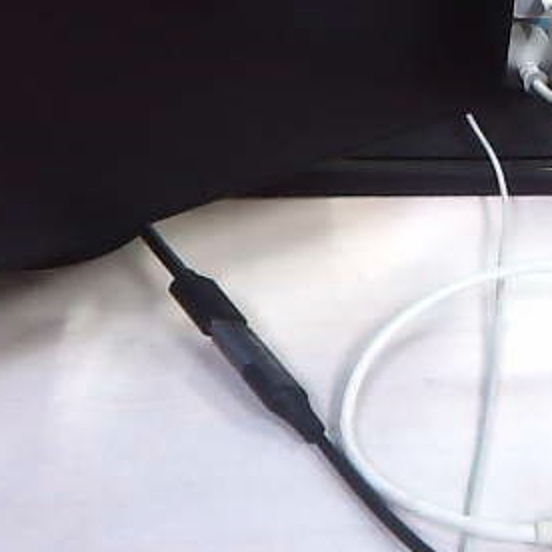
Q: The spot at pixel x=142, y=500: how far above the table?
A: roughly 0mm
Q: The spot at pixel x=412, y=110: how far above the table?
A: roughly 57mm
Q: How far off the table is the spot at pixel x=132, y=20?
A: roughly 121mm
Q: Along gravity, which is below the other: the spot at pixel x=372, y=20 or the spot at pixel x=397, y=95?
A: the spot at pixel x=397, y=95
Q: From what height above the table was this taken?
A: roughly 221mm
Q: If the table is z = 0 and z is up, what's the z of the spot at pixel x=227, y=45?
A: roughly 105mm
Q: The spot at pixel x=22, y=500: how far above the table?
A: roughly 0mm
